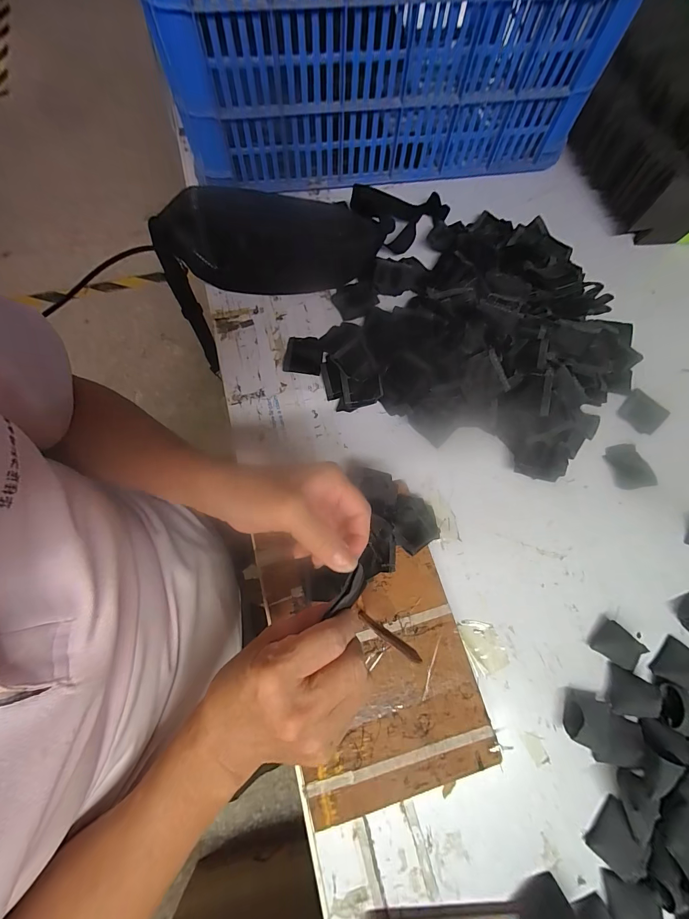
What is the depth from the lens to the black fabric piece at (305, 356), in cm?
45.6
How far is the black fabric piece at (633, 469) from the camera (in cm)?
42.3
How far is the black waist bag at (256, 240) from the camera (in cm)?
46.3
